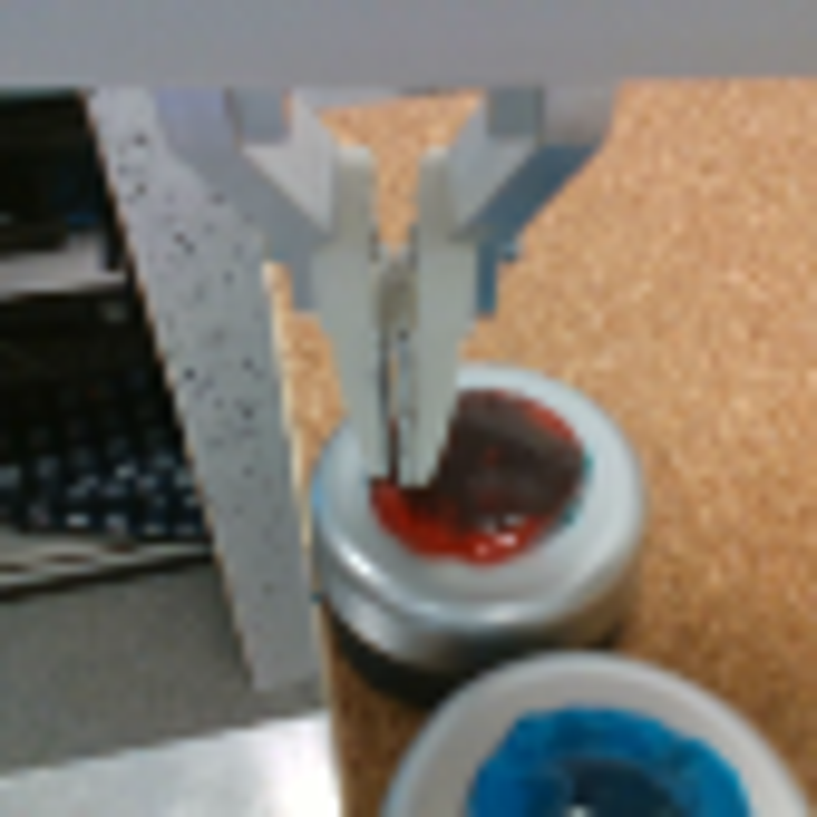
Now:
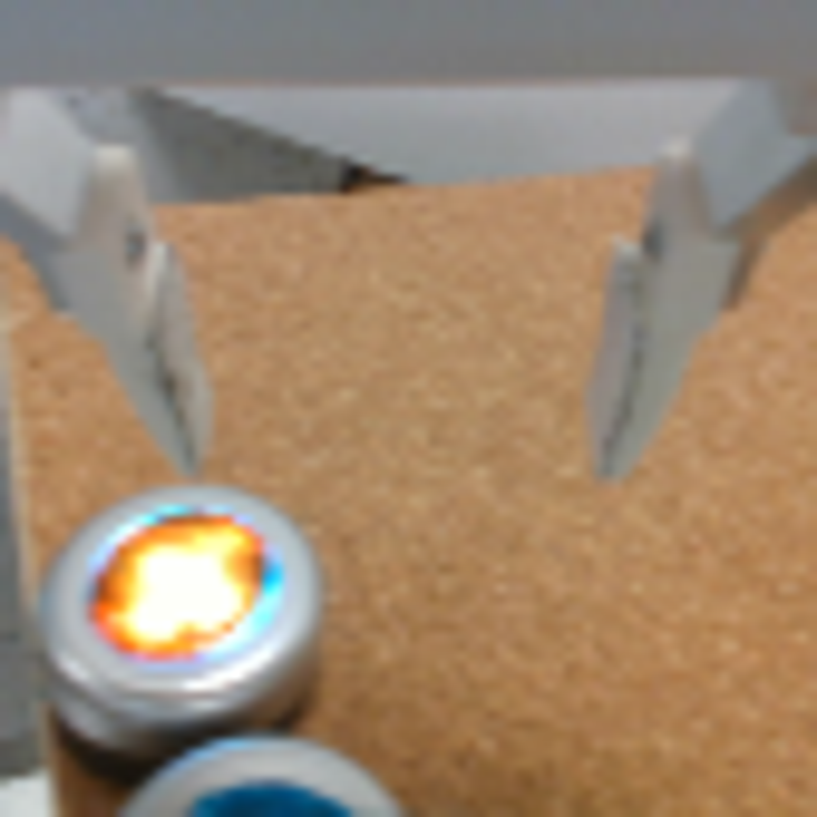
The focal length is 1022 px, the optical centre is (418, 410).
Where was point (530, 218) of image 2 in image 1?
out of view
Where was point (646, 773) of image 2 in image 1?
out of view
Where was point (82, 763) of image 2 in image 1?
[369, 683]
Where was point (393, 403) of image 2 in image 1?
[701, 295]
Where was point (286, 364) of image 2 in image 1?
[570, 257]
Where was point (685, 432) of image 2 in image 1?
out of view
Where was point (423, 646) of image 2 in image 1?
[763, 571]
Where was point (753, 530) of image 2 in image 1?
out of view
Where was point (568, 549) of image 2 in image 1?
out of view
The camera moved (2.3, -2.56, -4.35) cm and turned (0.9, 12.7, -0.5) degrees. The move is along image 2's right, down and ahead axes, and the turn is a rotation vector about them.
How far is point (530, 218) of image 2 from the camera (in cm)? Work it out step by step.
Match in image 1: out of view, so can't triangulate
Depth by eye: about 43.4 cm
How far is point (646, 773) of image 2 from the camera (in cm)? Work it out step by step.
Match in image 1: out of view, so can't triangulate
Depth by eye: about 26.5 cm
